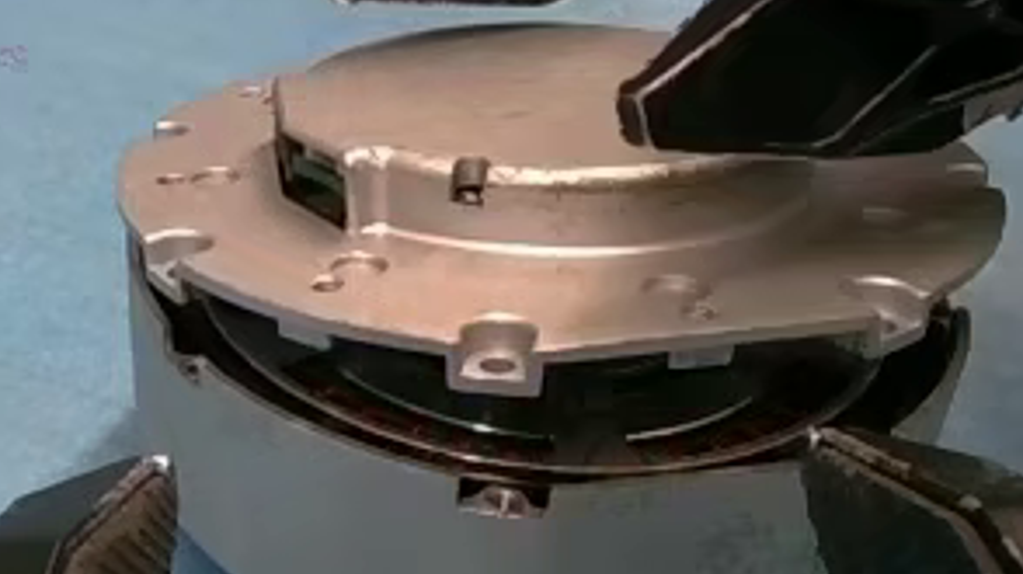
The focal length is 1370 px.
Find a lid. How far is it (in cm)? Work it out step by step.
Pixel: (572, 210)
Edge pixels: (123, 208), (1000, 208)
Span in the image = 1000 - 123 = 877 px
True span ≈ 9.2 cm
Depth = focal length * true span / span in the image = 1370 * 9.2 / 877 = 14.4 cm
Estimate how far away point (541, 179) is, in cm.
13.1
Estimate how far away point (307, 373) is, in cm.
13.4
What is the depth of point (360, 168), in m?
0.135
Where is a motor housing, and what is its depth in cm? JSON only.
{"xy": [558, 502], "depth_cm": 12.2}
